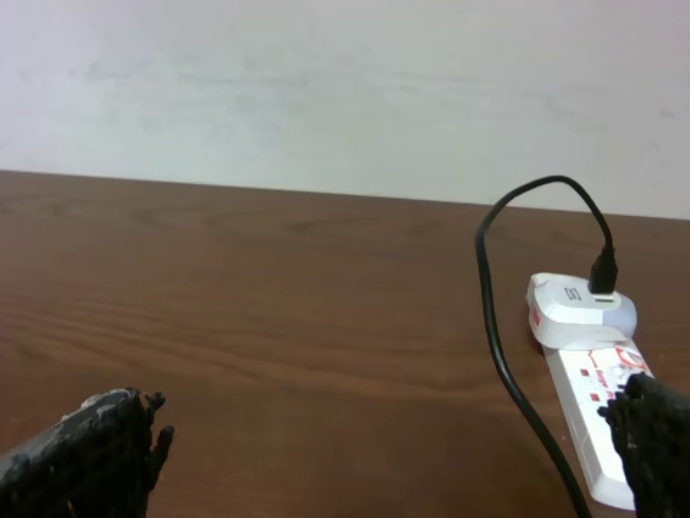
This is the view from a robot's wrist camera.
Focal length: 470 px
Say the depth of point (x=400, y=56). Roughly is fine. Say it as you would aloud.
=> Fifty-four centimetres
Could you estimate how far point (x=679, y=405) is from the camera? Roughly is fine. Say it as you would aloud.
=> Seven centimetres
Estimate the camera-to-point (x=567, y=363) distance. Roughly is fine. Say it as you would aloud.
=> Thirty-one centimetres
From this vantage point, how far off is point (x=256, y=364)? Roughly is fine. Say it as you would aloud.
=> Thirty-five centimetres
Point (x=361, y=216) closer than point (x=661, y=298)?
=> Nope
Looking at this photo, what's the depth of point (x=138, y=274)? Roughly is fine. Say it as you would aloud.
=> Forty-six centimetres
